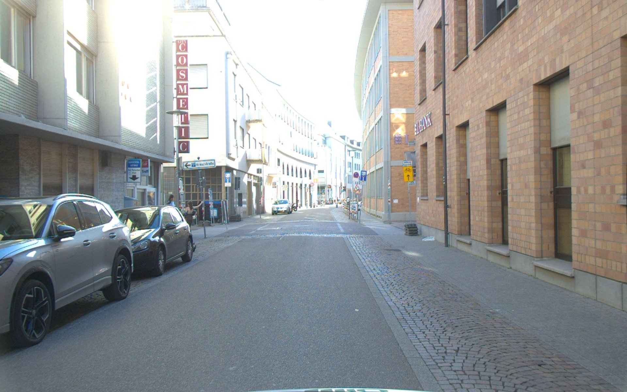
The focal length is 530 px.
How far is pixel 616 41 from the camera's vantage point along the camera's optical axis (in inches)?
286

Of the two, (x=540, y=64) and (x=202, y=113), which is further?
(x=202, y=113)

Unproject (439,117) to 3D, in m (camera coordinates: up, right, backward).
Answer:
(2.49, 4.21, -18.39)

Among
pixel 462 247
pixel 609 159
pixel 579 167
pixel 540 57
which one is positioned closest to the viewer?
pixel 609 159

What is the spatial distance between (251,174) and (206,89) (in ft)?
43.9

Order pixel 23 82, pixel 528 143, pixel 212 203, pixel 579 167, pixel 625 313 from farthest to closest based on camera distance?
1. pixel 212 203
2. pixel 23 82
3. pixel 528 143
4. pixel 579 167
5. pixel 625 313

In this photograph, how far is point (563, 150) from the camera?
33.0ft

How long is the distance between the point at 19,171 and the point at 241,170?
28.1 meters

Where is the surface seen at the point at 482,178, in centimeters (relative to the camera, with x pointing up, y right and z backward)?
(36, 422, -1358)

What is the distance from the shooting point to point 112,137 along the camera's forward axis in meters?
16.4

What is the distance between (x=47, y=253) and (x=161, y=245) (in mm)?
5550

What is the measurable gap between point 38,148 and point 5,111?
2522 millimetres

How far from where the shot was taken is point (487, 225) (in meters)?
13.2

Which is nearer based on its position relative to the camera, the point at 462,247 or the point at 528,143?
the point at 528,143

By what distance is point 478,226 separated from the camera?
13.9m

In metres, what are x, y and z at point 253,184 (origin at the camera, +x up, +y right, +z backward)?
(0.69, -5.85, -47.21)

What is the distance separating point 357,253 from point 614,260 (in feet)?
26.1

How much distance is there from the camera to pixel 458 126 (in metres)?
16.0

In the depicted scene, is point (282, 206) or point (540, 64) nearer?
point (540, 64)

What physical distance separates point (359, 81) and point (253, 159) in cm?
1961

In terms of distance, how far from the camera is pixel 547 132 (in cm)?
1004

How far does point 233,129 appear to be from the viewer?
35.2m

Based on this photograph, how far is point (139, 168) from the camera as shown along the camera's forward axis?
1744 centimetres
